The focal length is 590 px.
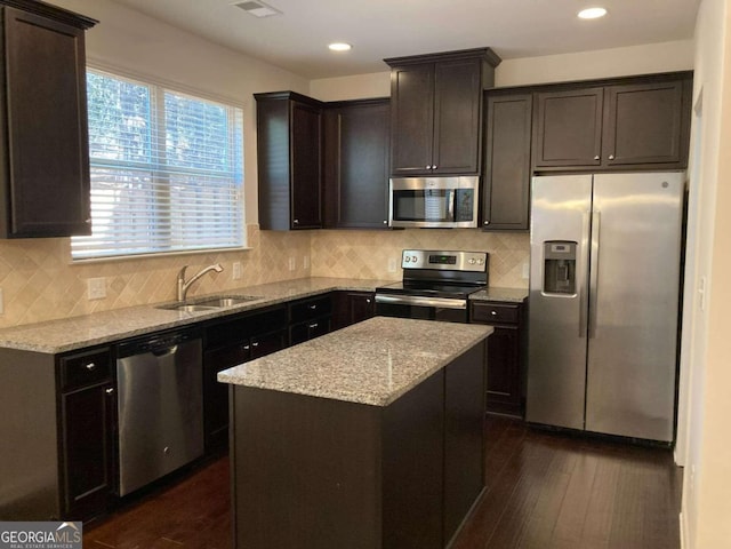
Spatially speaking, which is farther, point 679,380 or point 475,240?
point 475,240

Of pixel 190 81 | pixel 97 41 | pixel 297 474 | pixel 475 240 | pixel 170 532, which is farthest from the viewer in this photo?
pixel 475 240

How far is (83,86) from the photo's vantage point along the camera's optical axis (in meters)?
2.97

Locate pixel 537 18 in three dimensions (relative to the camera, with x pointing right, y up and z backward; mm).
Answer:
(1077, 1600, -3727)

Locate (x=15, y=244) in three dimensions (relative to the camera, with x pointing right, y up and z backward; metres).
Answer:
(-1.78, 0.15, -3.02)

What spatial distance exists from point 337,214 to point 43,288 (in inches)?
103

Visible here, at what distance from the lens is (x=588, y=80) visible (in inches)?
163

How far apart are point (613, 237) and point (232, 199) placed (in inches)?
110

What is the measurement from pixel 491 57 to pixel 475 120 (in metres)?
0.50

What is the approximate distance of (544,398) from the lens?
4117 mm

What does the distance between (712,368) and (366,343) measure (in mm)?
1343

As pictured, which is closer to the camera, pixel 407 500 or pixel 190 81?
pixel 407 500

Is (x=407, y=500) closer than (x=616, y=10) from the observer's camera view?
Yes

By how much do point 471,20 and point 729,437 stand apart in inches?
111

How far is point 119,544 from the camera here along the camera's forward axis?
2688 mm

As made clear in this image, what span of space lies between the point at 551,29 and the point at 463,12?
0.71 metres

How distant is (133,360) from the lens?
2965 mm

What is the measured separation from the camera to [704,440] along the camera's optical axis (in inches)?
81.1

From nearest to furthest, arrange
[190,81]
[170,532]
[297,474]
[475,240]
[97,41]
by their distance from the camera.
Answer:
[297,474], [170,532], [97,41], [190,81], [475,240]

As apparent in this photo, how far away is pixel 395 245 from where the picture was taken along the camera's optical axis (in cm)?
532

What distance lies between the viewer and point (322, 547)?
6.72 ft

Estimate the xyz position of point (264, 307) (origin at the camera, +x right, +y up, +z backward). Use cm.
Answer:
(-68, -22, -398)

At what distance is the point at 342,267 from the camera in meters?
5.59
